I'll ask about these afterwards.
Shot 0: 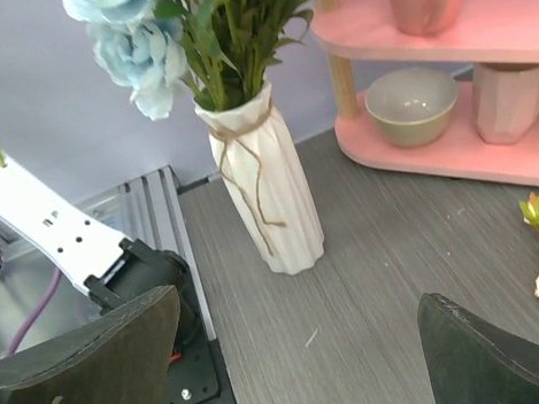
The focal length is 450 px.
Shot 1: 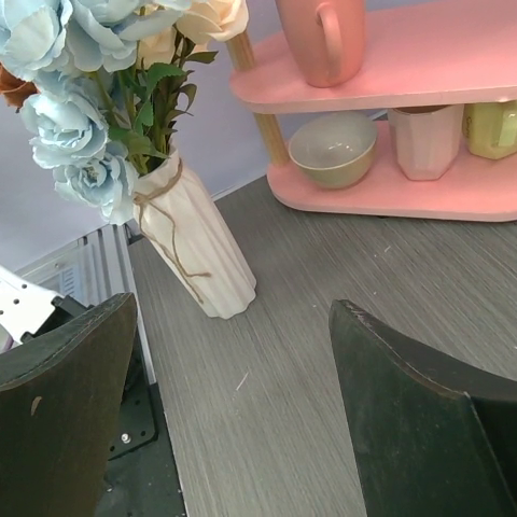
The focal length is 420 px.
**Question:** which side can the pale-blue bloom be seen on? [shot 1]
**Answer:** left

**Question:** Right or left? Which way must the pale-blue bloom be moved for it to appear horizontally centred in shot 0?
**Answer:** right

